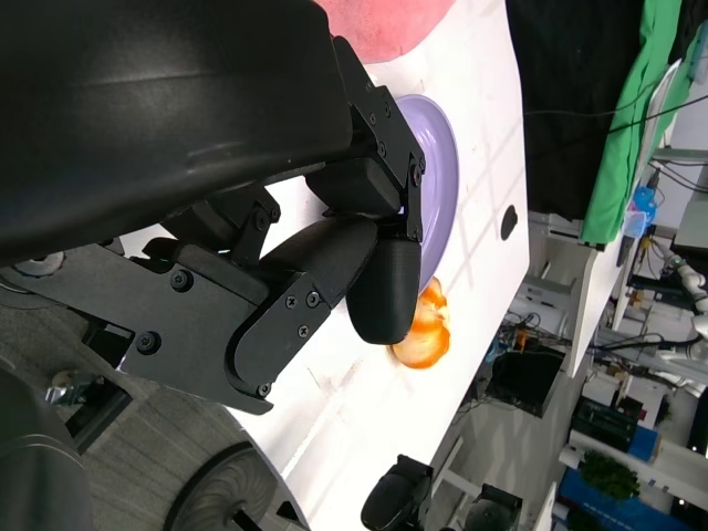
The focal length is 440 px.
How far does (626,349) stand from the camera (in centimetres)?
233.2

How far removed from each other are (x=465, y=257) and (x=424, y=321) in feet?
0.56

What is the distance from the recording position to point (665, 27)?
784 millimetres

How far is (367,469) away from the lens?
549mm

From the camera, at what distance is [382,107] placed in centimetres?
12.6

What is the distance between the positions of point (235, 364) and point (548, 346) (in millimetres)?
2925

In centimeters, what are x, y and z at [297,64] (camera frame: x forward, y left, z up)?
(7.9, 1.1, 3.6)

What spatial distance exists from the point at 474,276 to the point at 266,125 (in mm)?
625

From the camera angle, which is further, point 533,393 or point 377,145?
point 533,393

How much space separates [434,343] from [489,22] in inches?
14.64

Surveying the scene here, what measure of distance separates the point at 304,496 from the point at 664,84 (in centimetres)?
108.4

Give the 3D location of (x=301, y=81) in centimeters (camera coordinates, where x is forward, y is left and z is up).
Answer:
(7.9, 1.1, 3.4)

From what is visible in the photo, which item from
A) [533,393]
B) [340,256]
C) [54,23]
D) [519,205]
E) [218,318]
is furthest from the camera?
[533,393]

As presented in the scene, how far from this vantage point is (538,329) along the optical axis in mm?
2643

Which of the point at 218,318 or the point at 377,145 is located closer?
the point at 218,318

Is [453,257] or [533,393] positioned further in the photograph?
[533,393]

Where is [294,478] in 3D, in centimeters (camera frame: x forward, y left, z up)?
(42.2, 6.3, -20.6)

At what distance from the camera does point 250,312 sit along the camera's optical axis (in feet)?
0.32

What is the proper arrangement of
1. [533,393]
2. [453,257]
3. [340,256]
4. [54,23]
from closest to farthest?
[54,23], [340,256], [453,257], [533,393]

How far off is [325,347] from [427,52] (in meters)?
0.29

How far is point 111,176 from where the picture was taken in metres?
0.06

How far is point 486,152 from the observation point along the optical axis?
23.04 inches

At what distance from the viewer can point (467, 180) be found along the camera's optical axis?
559 millimetres
